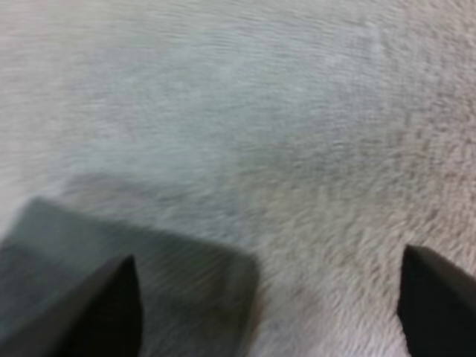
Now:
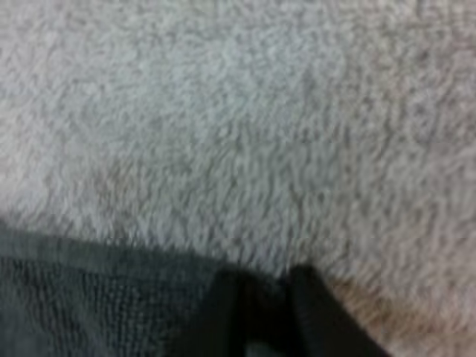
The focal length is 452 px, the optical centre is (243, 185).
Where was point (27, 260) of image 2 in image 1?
out of view
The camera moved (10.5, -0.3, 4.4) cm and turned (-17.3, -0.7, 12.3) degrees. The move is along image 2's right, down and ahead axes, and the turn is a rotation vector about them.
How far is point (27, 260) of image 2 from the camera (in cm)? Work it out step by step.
Match in image 1: out of view, so can't triangulate
Depth by eye ≈ 12.5 cm
